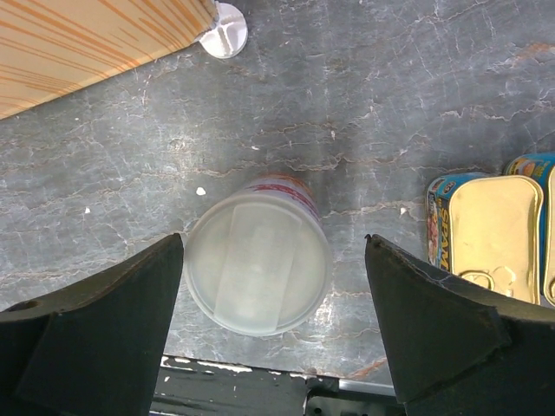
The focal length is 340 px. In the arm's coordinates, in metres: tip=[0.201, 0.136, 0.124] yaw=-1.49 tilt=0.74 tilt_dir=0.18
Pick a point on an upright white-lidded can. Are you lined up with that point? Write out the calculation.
Upright white-lidded can: at (257, 276)
Spot straight below the gripper: (273, 247)
Error right in the picture ≈ -0.007 m
Error up in the picture ≈ -0.013 m
Picture right, in the arm's axes = (cos(yaw), sin(yaw)) = (cos(-1.49), sin(-1.49)) = (0.081, -0.997)
Picture up, in the arm's axes = (-sin(yaw), cos(yaw)) = (0.997, 0.081)
Move = error right × picture right + error up × picture up = -0.007 × (0.081, -0.997) + (-0.013) × (0.997, 0.081) = (-0.014, 0.006) m
Target = tip + move = (0.201, 0.136) + (-0.014, 0.006) = (0.187, 0.142) m
Distance to move = √((-0.014)² + 0.006²) = 0.015 m
Lined up (within 0.02 m)? 0.015 < 0.02, so yes
